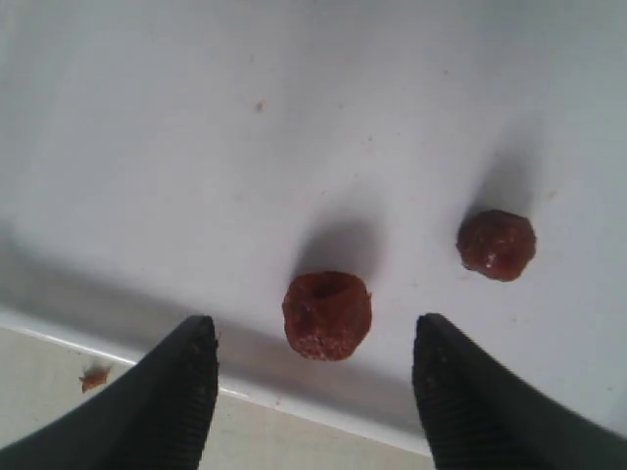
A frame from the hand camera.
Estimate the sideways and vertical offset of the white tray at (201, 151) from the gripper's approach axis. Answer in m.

0.036 m left, then 0.039 m up.

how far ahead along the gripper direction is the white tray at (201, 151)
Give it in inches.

About 2.0 in.

